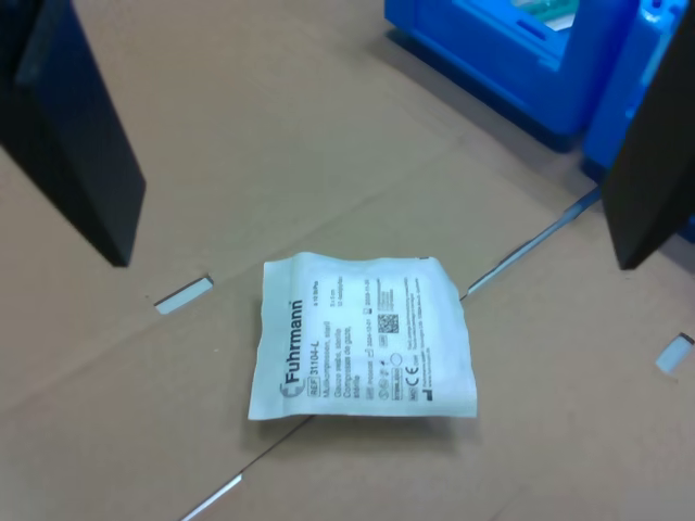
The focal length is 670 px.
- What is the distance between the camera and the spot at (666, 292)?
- 0.339 metres from the camera.
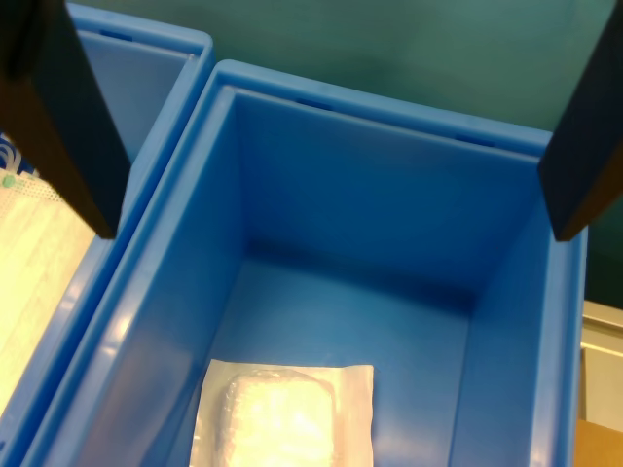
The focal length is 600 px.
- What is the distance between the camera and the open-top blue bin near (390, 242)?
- 0.315 metres from the camera.
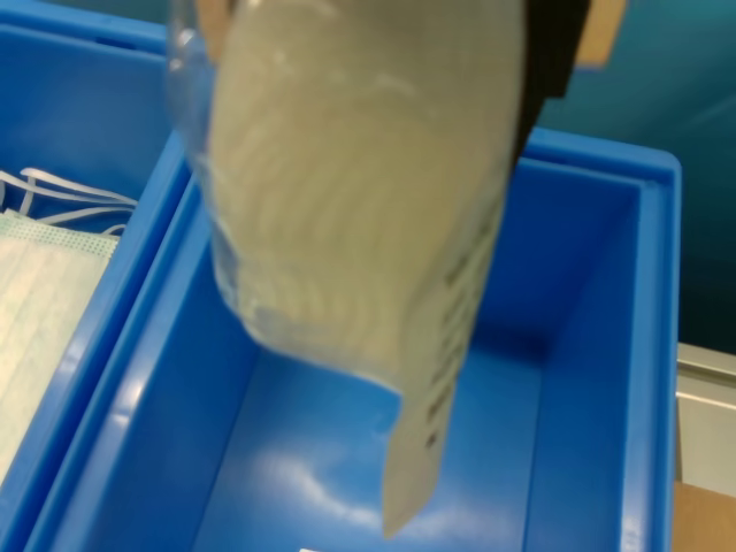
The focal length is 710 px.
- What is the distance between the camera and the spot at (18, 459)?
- 0.185 metres from the camera.
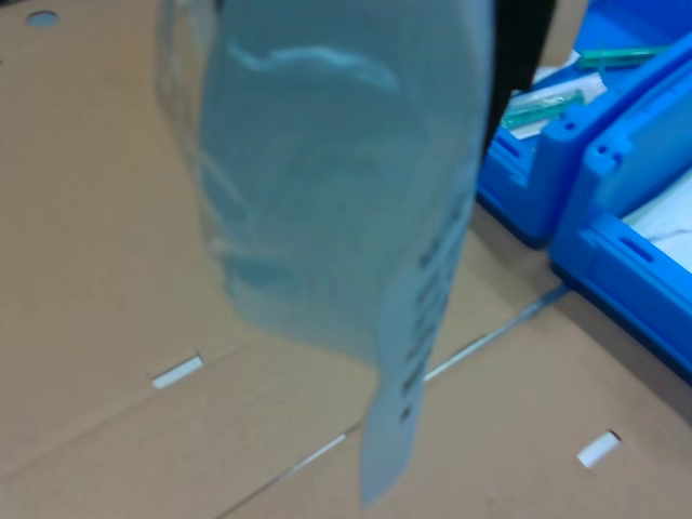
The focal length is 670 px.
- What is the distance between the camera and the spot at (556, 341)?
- 0.391 metres from the camera.
